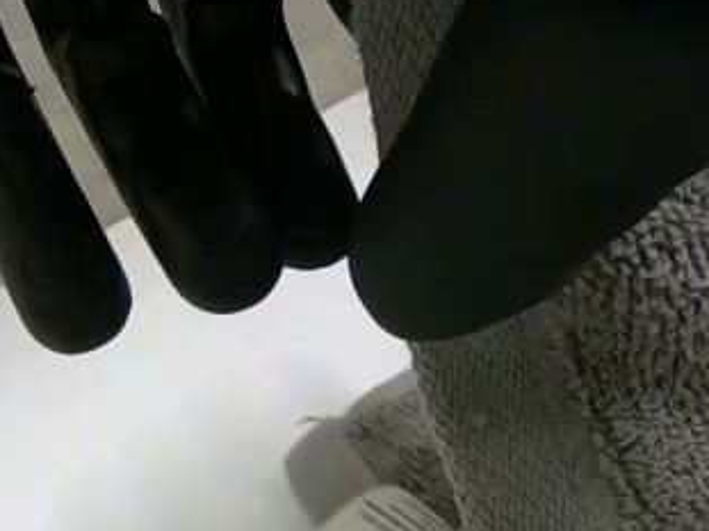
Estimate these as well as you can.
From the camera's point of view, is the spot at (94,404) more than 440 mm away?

nope

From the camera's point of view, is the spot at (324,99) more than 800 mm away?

nope

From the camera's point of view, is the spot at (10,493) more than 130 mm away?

yep

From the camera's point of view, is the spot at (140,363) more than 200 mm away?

yep

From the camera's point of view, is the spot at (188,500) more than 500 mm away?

nope

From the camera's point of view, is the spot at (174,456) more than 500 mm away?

nope

